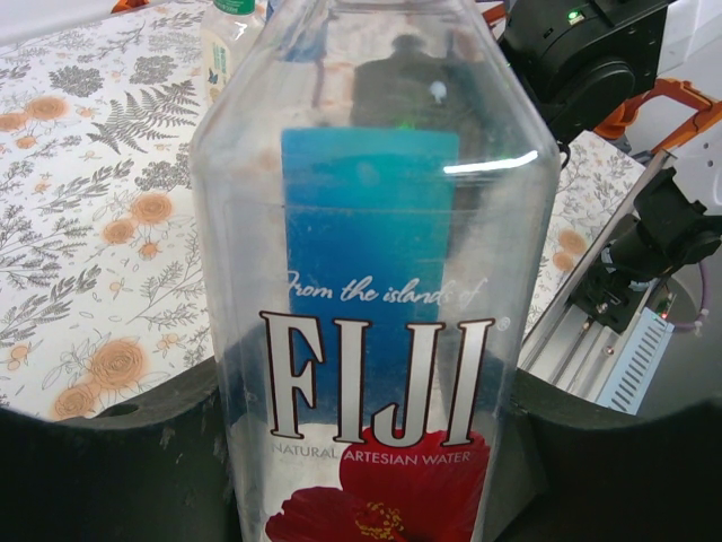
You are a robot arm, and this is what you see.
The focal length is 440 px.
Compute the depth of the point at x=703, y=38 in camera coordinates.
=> 24.0 cm
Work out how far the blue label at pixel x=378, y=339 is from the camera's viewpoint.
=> 6.1 cm
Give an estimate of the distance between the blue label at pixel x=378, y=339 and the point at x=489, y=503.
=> 4.6 cm
